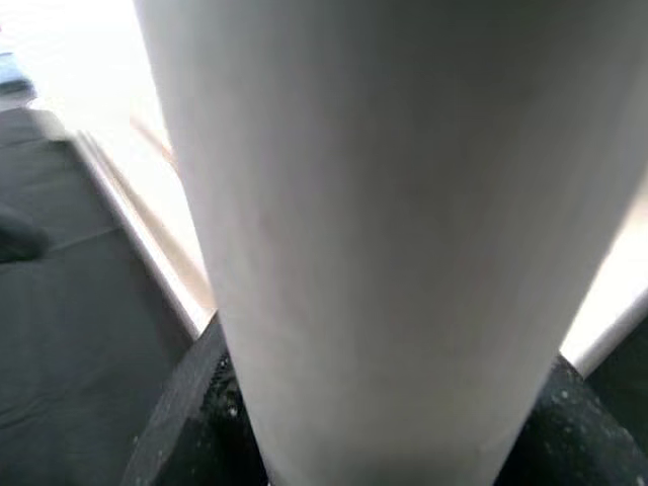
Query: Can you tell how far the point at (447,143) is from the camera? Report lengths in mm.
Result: 39 mm
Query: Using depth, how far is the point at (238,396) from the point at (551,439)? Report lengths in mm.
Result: 47 mm
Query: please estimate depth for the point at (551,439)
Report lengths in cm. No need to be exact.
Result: 6 cm
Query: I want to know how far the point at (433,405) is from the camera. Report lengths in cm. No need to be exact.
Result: 6 cm
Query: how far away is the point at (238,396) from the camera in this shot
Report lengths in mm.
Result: 63 mm
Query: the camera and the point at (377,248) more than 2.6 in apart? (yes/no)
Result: no
